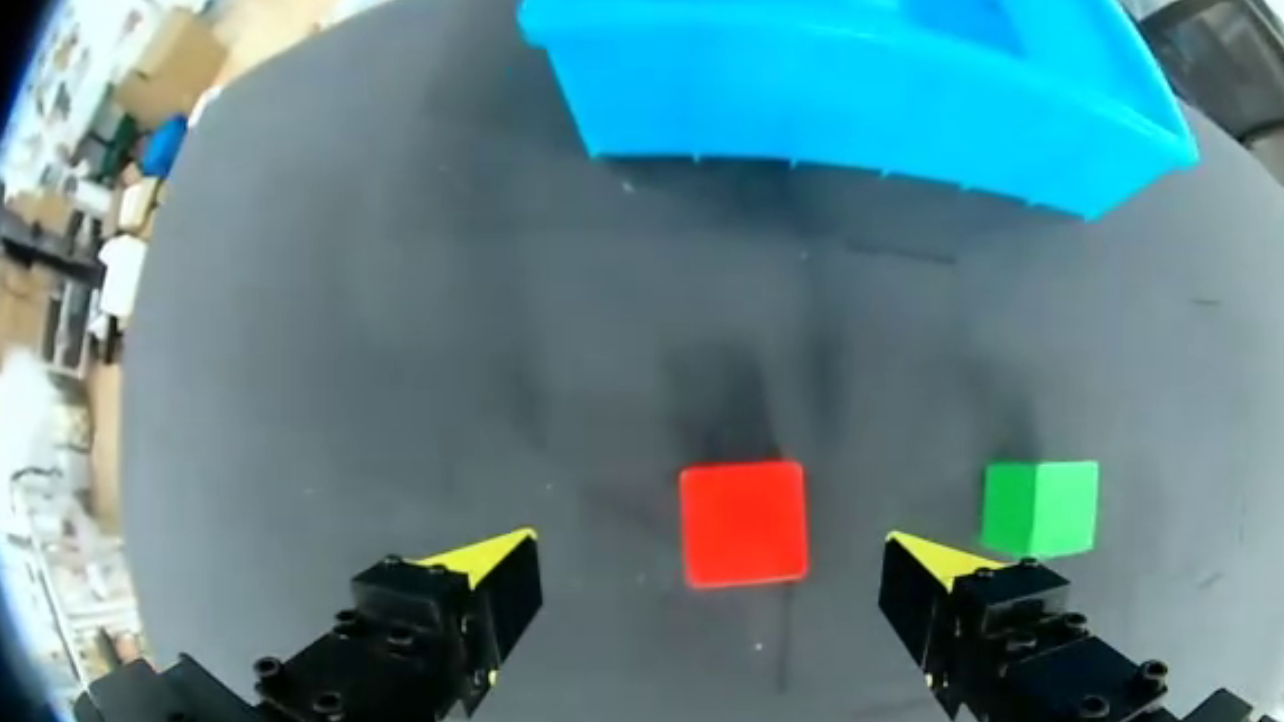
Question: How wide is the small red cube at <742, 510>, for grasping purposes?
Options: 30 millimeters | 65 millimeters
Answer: 30 millimeters

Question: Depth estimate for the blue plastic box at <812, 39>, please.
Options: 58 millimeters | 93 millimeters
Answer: 93 millimeters

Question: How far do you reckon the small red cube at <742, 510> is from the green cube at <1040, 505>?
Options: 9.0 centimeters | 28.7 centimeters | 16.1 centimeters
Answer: 9.0 centimeters

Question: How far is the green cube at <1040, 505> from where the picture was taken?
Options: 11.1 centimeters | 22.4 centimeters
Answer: 11.1 centimeters

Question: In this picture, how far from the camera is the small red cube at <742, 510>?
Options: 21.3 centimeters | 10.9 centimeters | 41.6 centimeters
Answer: 10.9 centimeters

